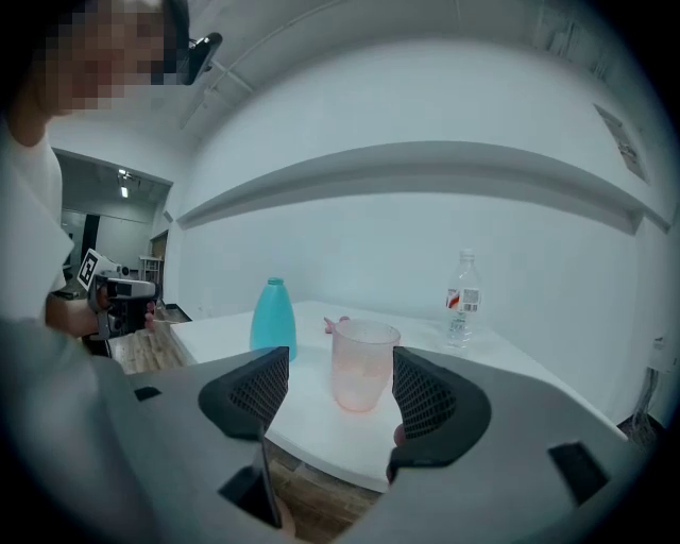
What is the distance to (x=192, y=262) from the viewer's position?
1744mm

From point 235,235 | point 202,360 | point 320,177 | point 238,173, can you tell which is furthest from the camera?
point 235,235

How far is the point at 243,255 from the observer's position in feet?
3.891

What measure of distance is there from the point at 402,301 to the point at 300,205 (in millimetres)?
809

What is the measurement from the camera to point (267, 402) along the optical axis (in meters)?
0.065

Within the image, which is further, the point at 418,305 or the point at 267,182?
the point at 267,182

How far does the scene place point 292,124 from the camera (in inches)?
32.98

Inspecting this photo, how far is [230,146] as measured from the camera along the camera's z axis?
121.7 centimetres

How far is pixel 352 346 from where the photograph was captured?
0.148 metres

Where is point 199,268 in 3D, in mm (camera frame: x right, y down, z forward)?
(-1707, -19, 1618)

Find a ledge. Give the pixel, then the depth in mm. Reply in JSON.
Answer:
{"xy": [424, 170], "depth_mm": 647}

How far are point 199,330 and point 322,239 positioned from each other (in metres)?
0.704

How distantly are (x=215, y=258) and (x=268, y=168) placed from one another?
3.646 ft

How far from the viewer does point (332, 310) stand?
0.657 meters

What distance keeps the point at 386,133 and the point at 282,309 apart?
817 mm

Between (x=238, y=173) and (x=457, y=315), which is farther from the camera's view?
(x=238, y=173)

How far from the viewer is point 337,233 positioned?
0.834m

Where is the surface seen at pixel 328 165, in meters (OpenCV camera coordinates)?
(-0.046, -0.576, 0.788)
